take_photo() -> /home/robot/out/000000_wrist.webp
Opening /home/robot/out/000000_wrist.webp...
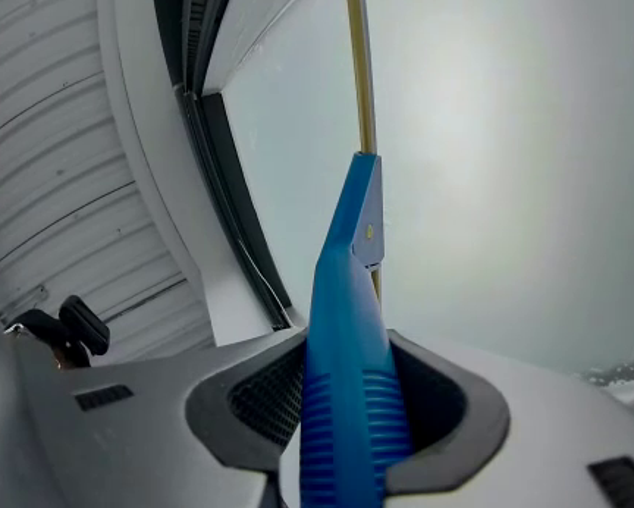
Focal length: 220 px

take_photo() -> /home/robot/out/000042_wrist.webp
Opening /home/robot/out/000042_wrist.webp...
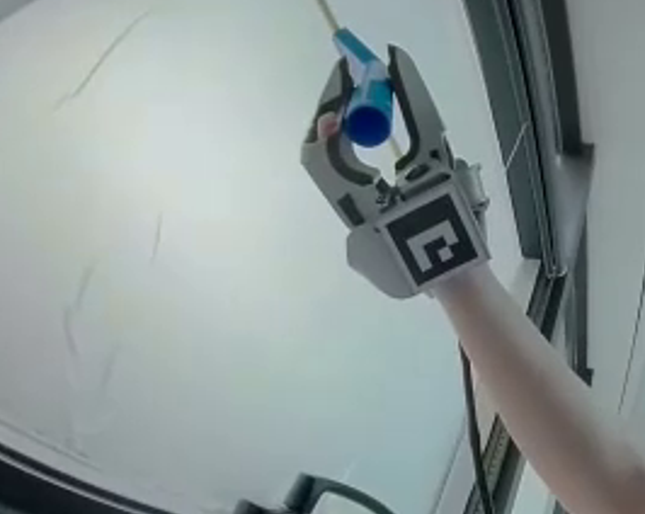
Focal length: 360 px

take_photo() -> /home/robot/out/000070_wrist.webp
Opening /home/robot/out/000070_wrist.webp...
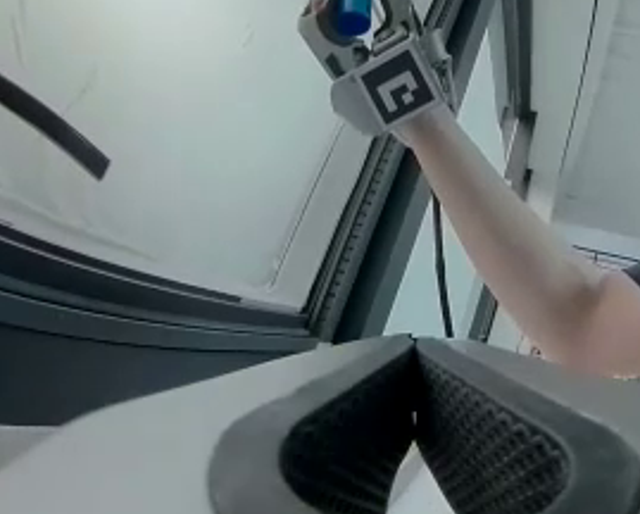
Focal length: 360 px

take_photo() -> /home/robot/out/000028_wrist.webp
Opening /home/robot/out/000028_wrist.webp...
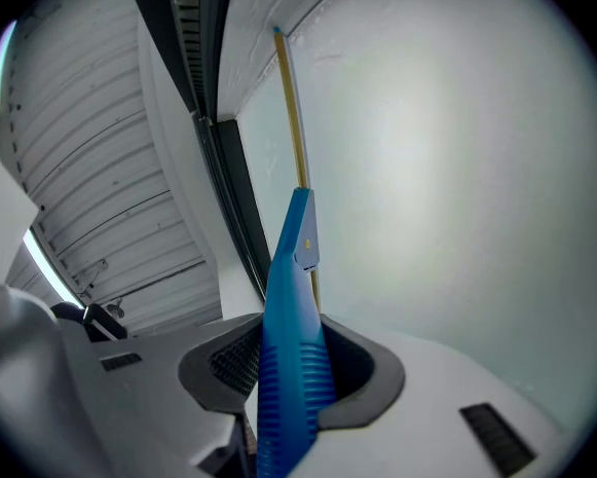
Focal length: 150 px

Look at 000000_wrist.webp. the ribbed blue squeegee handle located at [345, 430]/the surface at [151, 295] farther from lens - The surface at [151, 295].
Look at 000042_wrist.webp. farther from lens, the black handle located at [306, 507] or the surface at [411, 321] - The surface at [411, 321].
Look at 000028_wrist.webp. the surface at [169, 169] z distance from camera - 846 mm.
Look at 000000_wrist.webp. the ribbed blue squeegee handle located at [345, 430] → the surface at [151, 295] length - 1997 mm.
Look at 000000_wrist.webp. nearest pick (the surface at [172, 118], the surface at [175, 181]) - The surface at [172, 118].
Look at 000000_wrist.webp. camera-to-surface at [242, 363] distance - 72 mm.
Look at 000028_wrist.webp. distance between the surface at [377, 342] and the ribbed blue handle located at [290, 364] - 44 mm.
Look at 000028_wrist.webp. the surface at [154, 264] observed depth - 1238 mm.
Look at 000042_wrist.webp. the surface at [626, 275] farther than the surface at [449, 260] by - 1185 mm.
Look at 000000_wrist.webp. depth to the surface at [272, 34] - 190 mm.
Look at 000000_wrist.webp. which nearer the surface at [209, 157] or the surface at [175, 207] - The surface at [209, 157].
